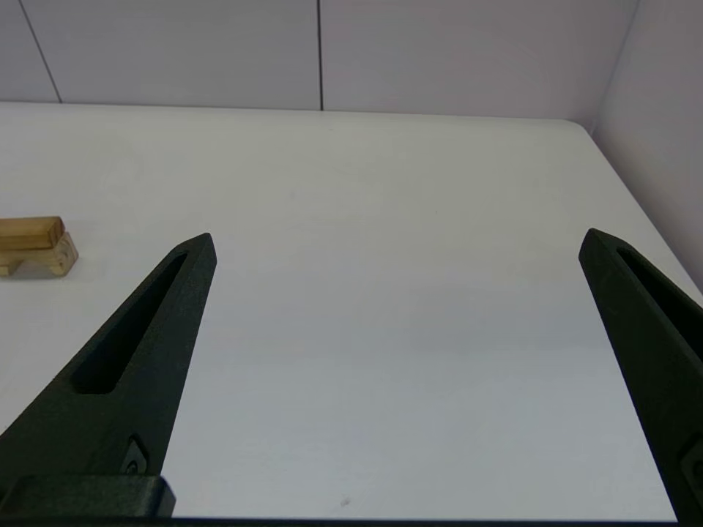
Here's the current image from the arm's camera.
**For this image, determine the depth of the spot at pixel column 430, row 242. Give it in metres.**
approximately 0.443 m

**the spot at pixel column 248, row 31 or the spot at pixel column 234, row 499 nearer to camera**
the spot at pixel column 234, row 499

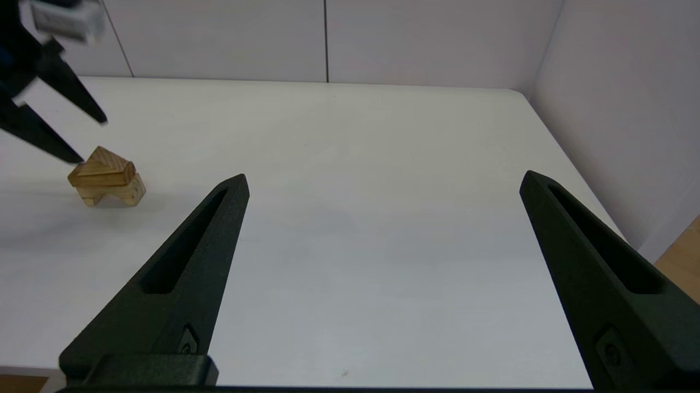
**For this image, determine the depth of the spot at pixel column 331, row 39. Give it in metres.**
approximately 0.591 m

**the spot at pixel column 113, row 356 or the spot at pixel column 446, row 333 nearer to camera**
the spot at pixel column 113, row 356

